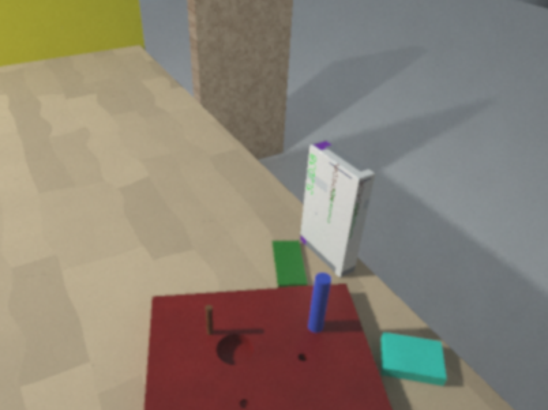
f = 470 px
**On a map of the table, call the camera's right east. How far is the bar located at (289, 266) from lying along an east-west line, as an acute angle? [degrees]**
85 deg

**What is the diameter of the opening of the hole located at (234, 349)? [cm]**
3.3 centimeters

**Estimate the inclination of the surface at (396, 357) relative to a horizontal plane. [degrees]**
0 deg

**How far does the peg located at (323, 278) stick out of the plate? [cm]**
6.3 centimeters

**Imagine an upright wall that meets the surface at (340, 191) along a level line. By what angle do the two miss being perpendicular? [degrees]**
90 deg

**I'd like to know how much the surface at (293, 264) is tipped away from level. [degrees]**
0 deg

